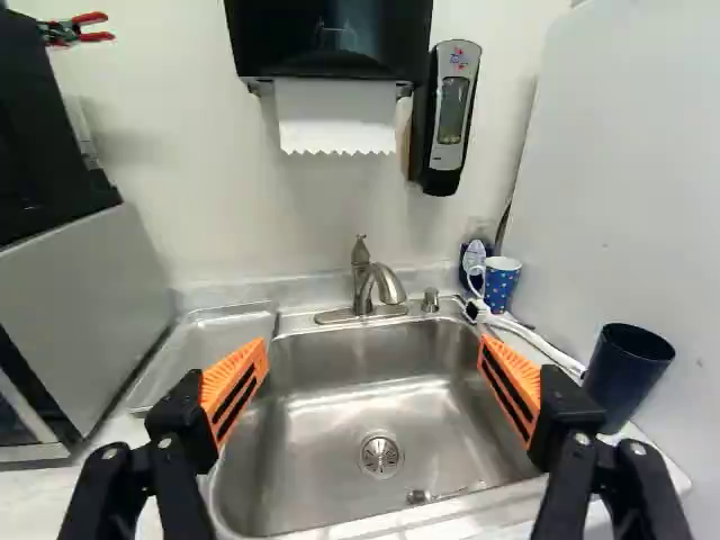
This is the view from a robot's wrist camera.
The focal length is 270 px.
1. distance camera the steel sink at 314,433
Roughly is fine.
roughly 66cm
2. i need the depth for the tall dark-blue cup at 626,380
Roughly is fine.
roughly 38cm
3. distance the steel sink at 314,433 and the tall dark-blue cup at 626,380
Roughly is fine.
roughly 62cm
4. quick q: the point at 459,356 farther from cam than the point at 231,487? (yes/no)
yes
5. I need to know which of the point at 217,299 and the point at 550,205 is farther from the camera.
the point at 217,299
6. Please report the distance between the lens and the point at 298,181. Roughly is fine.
roughly 66cm
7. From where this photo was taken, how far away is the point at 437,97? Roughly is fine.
roughly 55cm
